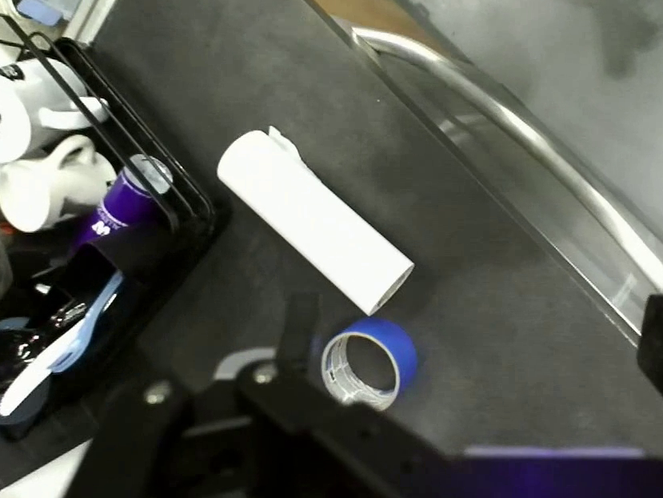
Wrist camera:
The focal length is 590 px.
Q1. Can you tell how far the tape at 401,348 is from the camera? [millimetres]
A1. About 568 millimetres

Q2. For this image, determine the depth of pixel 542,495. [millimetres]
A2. About 83 millimetres

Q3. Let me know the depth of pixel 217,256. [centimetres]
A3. About 68.8 centimetres

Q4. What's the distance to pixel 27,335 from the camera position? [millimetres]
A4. About 576 millimetres

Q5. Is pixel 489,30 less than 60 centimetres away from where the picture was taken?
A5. No

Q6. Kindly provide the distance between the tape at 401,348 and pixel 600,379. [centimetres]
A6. About 18.3 centimetres

